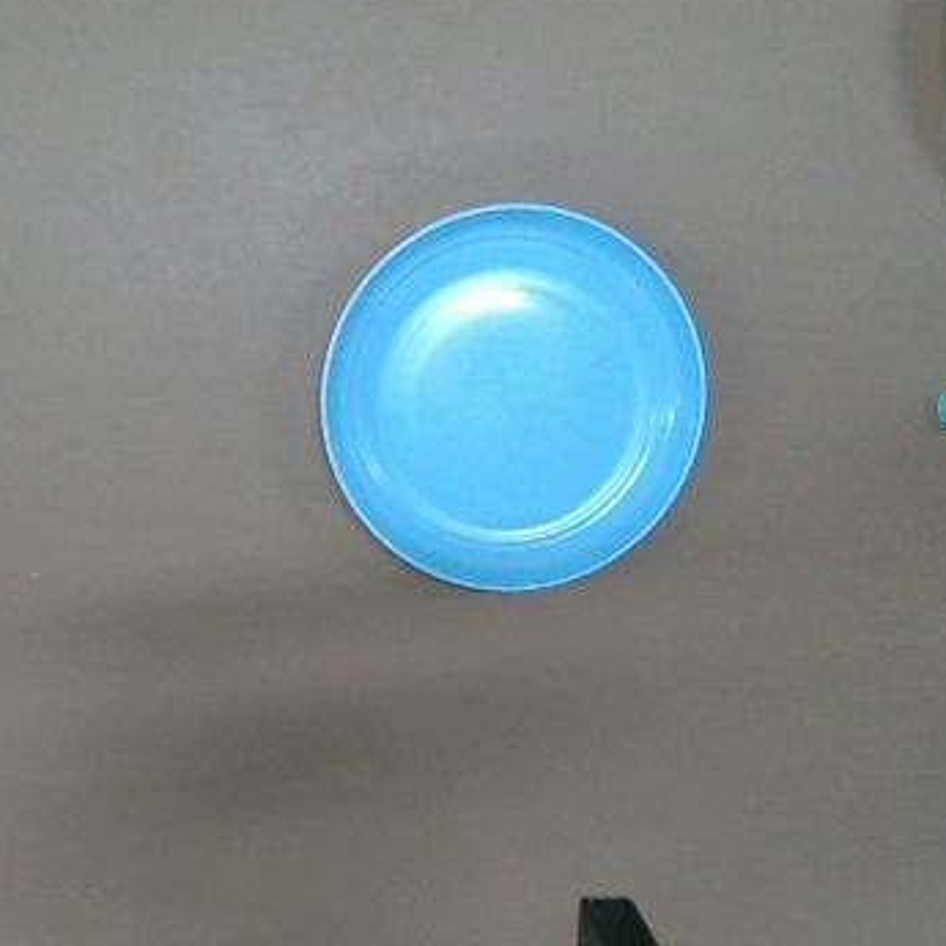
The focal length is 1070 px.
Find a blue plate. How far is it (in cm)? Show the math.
Position in the image: (511, 385)
Edge pixels: (376, 535), (651, 260)
Span in the image = sqrt((651 - 376)**2 + (535 - 260)**2) = 389 px
True span ~ 19.7 cm
Depth = focal length * true span / span in the image = 1070 * 19.7 / 389 = 54.2 cm
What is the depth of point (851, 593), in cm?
58.5
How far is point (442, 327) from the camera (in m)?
0.552
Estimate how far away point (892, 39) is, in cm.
53.9
